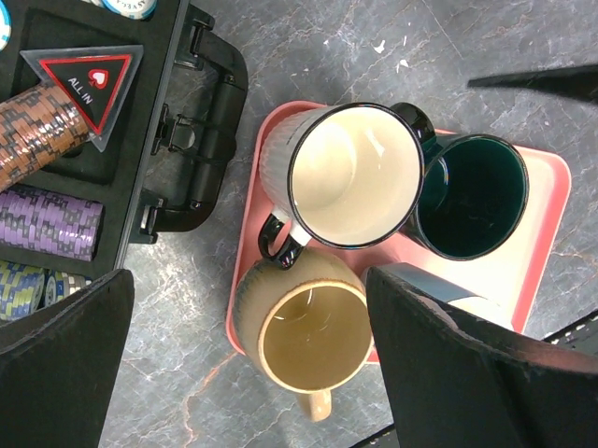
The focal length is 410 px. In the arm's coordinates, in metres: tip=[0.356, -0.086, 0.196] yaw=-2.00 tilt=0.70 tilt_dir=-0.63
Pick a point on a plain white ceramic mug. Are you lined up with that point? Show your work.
Plain white ceramic mug: at (341, 153)
Going straight down, the gripper lands at: (213, 207)
Error right in the image ≈ 0.078 m
Error up in the image ≈ 0.041 m
Image right, in the arm's axes = (cos(yaw), sin(yaw)) = (cos(-2.00), sin(-2.00)) = (-0.416, -0.909)
Image up, in the arm's axes = (-sin(yaw), cos(yaw)) = (0.909, -0.416)
Move = error right × image right + error up × image up = 0.078 × (-0.416, -0.909) + 0.041 × (0.909, -0.416) = (0.005, -0.088) m
Target = tip + move = (0.356, -0.086) + (0.005, -0.088) = (0.361, -0.174) m
Distance to move = √(0.005² + (-0.088)²) = 0.088 m
Lined up (within 0.02 m)? 0.088 ≥ 0.02, so no
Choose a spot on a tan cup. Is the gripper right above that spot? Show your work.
Tan cup: at (300, 308)
Going straight down, the gripper lands at: (213, 207)
Error right in the image ≈ 0.073 m
Error up in the image ≈ -0.092 m
Image right, in the arm's axes = (cos(yaw), sin(yaw)) = (cos(-2.00), sin(-2.00)) = (-0.416, -0.909)
Image up, in the arm's axes = (-sin(yaw), cos(yaw)) = (0.909, -0.416)
Move = error right × image right + error up × image up = 0.073 × (-0.416, -0.909) + (-0.092) × (0.909, -0.416) = (-0.114, -0.028) m
Target = tip + move = (0.356, -0.086) + (-0.114, -0.028) = (0.242, -0.114) m
Distance to move = √((-0.114)² + (-0.028)²) = 0.117 m
Lined up (within 0.02 m)? 0.117 ≥ 0.02, so no
